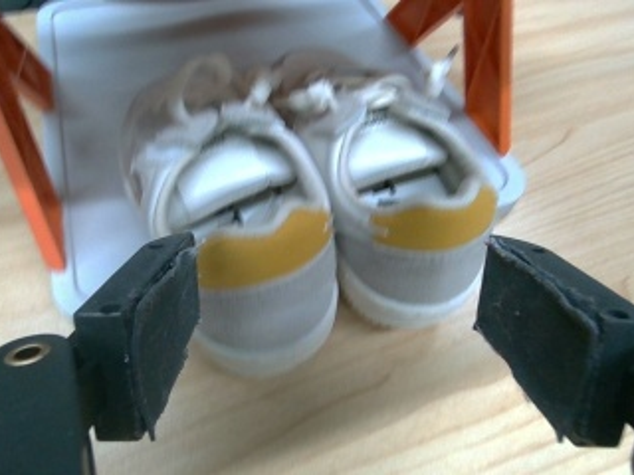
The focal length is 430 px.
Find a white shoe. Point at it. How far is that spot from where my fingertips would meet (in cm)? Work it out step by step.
Where the fingertips would meet: at (333, 266), depth ≈ 11.4 cm
White shoe: at (222, 179), depth ≈ 15.6 cm
Forward = object depth − fingertip depth = 15.6 − 11.4 = 4.2 cm
Right of the fingertips ≈ -3.7 cm
Down from the fingertips ≈ -2.9 cm
Straight-line distance = √(forward² + right² + down²) = √(4.2² + (-3.7)² + (-2.9)²) = 6.3 cm
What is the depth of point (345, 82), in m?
0.176
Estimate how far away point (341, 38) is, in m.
0.300
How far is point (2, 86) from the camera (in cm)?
17.2
